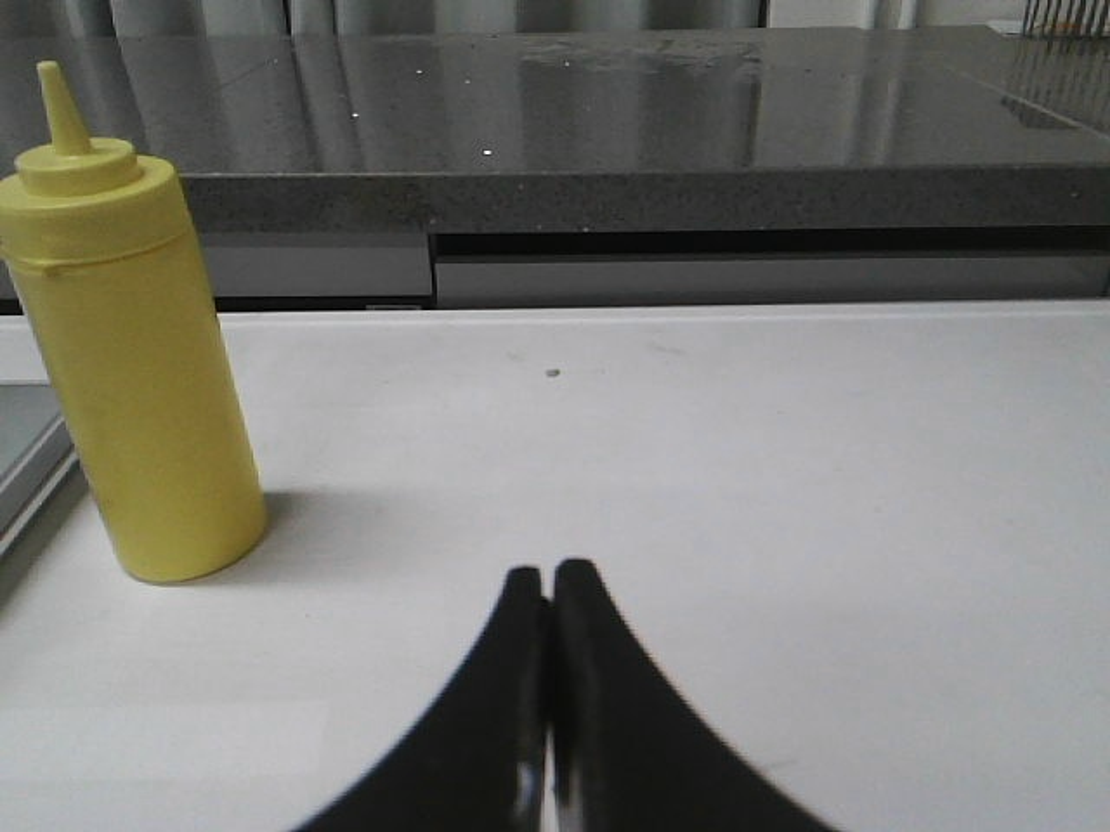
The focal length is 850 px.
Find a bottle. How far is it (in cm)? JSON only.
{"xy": [97, 238], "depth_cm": 27.9}
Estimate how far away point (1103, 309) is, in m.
0.562
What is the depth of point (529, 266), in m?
0.580
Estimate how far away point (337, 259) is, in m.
0.576
